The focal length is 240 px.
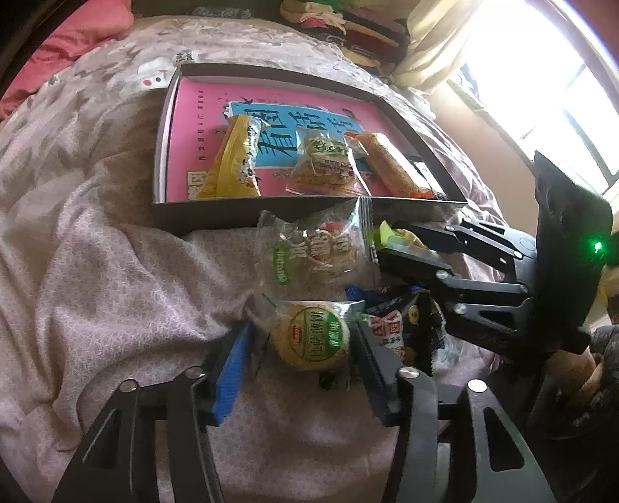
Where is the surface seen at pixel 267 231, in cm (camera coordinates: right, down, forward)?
(-2.0, -1.8, 12.5)

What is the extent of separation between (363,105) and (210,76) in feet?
0.736

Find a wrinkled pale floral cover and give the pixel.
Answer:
(96, 271)

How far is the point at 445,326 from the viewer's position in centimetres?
11.7

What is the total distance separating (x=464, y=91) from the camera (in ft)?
3.601

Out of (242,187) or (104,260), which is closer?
(104,260)

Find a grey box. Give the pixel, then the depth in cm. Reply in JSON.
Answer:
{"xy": [217, 215], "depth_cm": 11.7}

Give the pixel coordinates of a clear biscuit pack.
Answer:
(309,252)

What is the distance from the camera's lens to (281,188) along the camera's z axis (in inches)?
6.63

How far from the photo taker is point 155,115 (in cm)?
15.5

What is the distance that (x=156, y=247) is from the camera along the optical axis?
0.102m

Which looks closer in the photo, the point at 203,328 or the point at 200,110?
the point at 203,328

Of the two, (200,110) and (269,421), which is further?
(200,110)

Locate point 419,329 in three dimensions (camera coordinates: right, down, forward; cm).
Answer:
(6.6, 3.7, 12.4)

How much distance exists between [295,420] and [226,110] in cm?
26.0

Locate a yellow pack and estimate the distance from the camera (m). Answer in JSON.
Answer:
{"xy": [236, 163], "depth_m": 0.131}

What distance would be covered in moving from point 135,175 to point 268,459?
0.610 ft

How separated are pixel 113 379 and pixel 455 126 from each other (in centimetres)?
198.0

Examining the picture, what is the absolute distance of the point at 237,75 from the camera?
0.701ft

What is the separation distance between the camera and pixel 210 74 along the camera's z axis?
198 millimetres

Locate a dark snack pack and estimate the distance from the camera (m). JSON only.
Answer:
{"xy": [398, 329], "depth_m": 0.118}

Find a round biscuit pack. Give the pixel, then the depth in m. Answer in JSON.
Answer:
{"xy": [311, 334], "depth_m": 0.101}

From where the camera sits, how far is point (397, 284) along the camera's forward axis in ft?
0.518
